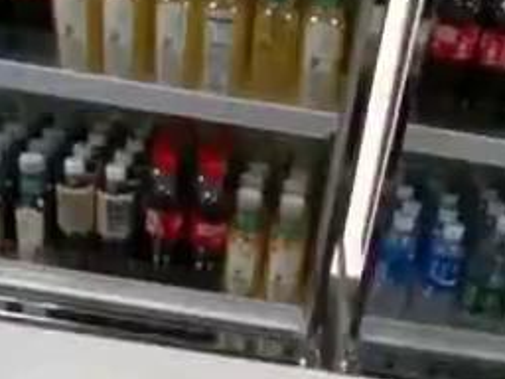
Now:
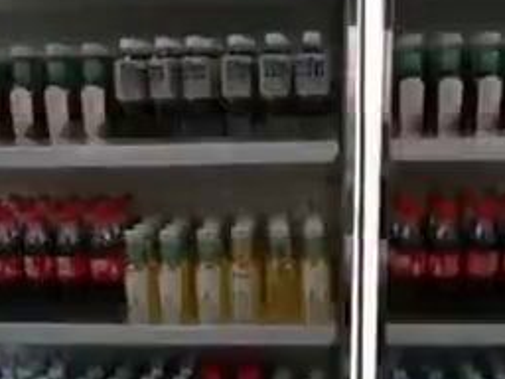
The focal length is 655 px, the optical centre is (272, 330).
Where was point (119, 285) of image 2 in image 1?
[45, 4]
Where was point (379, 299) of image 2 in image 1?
[408, 83]
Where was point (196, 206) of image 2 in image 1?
out of view
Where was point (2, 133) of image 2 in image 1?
out of view
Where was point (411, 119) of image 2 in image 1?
out of view
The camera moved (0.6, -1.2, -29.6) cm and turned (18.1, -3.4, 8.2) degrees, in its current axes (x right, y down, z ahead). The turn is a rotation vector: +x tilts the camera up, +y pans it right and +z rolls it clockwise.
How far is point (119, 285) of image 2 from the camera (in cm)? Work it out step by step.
Match in image 1: (45, 4)
Lens distortion: small
Corrected for the turn = (45, 4) rotated by (-18.1, 3.4, -8.2) degrees = (80, 265)
Parallax in x = 80 - 119 = -39 px
Pixels from centre = 80 - 272 = -192 px
Depth = (focal length × move right - pixels from centre × move ahead) / parallax = (655 × 0.6 - (-192) × (-29.6)) / (-39) = (393 - 5683.2) / (-39) = -5290.2 / (-39) = 135.6 cm
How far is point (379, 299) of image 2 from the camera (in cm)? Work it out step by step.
Match in image 1: (408, 83)
Lens distortion: small
Corrected for the turn = (408, 83) rotated by (-18.1, 3.4, -8.2) degrees = (418, 280)
Parallax in x = 418 - 379 = 39 px
Pixels from centre = 418 - 272 = 146 px
Depth = (focal length × move right - pixels from centre × move ahead) / parallax = (655 × 0.6 - 146 × (-29.6)) / 39 = (393 - (-4321.6)) / 39 = 4714.6 / 39 = 120.9 cm
